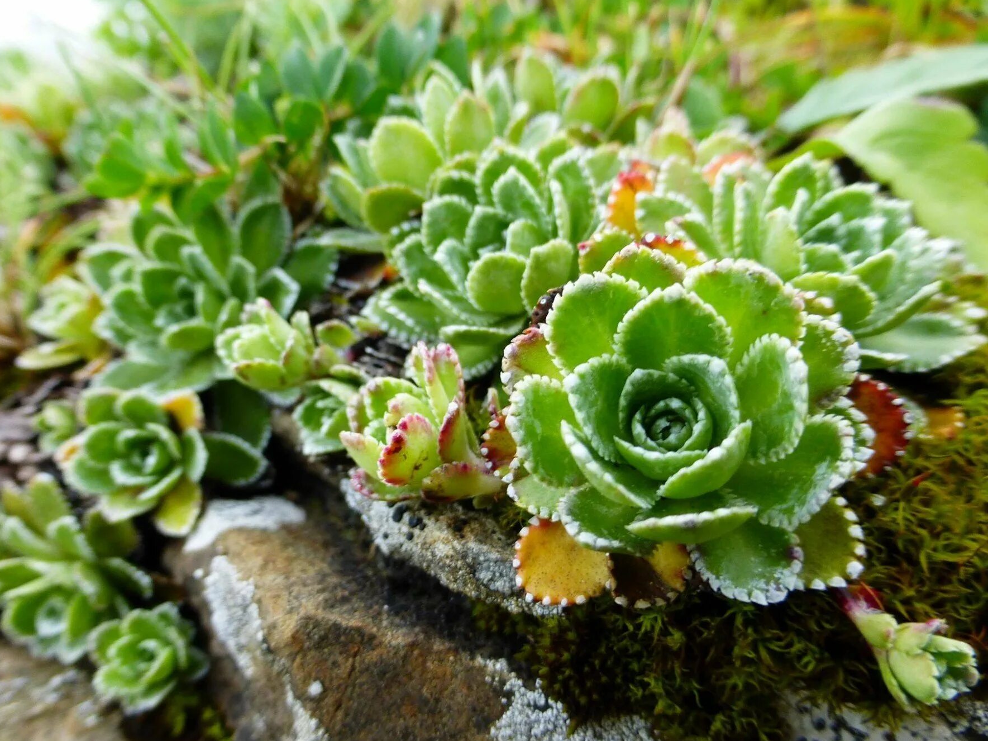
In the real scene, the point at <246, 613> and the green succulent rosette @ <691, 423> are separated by 2.7 in, point to point.
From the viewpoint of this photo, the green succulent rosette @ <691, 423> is 3.4 in away.
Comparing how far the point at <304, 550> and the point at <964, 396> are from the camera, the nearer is the point at <964, 396>.
